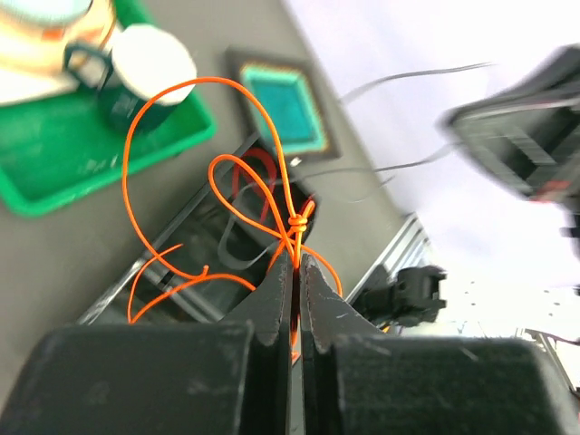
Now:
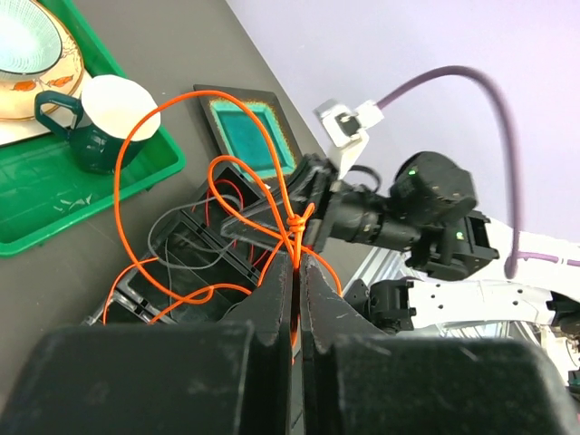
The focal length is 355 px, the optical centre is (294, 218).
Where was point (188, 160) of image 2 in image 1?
[219, 128]
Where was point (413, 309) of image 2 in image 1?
[443, 302]
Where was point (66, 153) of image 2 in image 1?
[94, 111]
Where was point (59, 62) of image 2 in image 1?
[90, 10]
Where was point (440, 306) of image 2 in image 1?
[473, 303]
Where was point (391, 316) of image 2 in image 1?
[419, 304]
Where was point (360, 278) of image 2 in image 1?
[383, 263]
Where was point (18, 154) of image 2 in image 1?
[45, 108]
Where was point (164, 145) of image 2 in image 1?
[193, 112]
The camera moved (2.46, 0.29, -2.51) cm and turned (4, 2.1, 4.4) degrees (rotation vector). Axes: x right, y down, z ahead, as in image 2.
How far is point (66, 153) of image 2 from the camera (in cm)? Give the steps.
In image 1: (94, 111)
Lens distortion: small
Corrected for the turn = (94, 111) rotated by (-4, -2.1, -4.4) degrees = (73, 152)
Parallax in x = 73 − 66 = 7 px, too small to triangulate
Depth by eye ≈ 44.4 cm
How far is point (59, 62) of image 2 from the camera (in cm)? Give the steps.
In image 1: (90, 10)
Lens distortion: small
Corrected for the turn = (90, 10) rotated by (-4, -2.1, -4.4) degrees = (66, 54)
Parallax in y = 54 − 62 = -8 px, too small to triangulate
Depth by eye ≈ 45.0 cm
